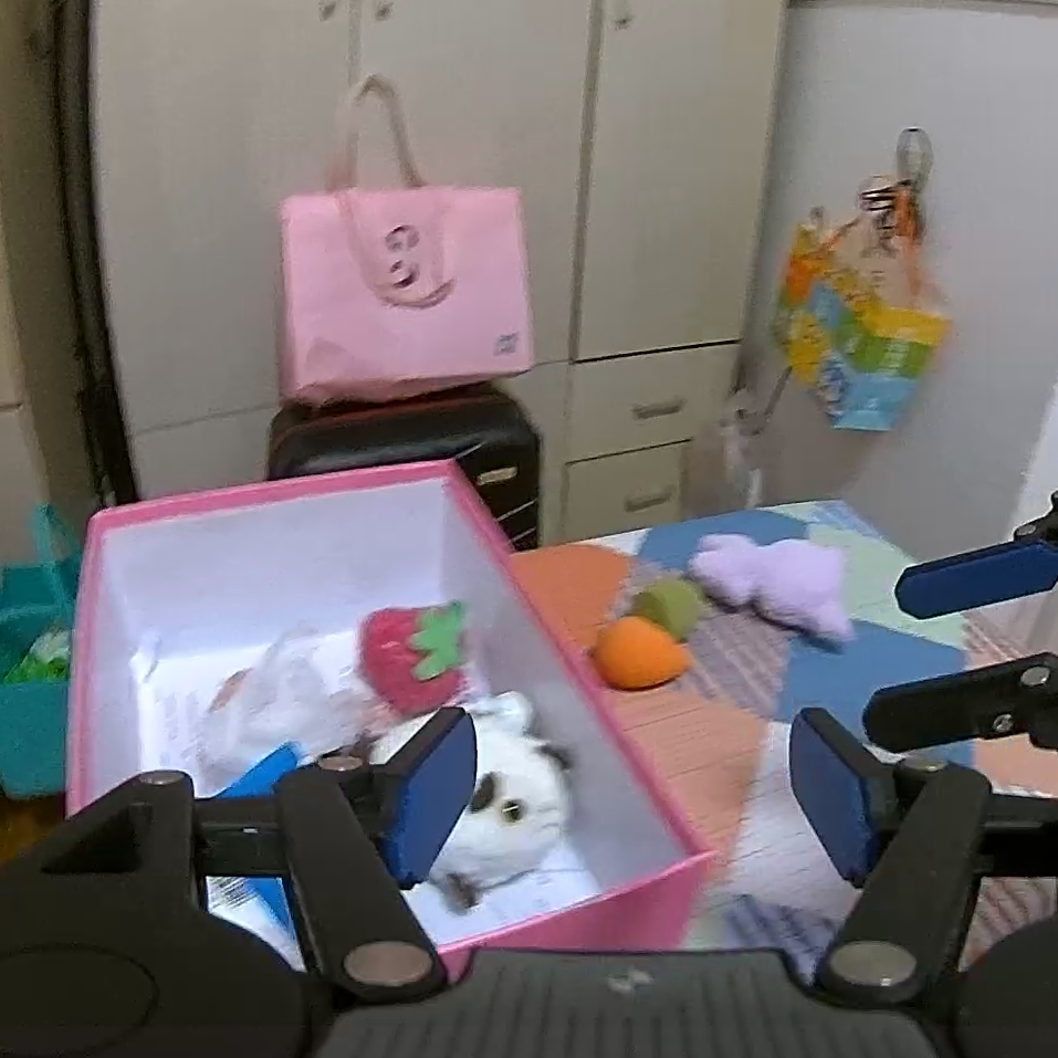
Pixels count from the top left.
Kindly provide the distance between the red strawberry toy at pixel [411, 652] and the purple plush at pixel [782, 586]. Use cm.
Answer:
24.6
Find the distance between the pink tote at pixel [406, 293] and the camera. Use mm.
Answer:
999
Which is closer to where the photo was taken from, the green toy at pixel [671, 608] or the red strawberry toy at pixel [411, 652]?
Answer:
red strawberry toy
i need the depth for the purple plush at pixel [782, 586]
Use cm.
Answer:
52.7
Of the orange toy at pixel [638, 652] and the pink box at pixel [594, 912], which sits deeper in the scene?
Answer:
orange toy
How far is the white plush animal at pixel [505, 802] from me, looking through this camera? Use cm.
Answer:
32.4
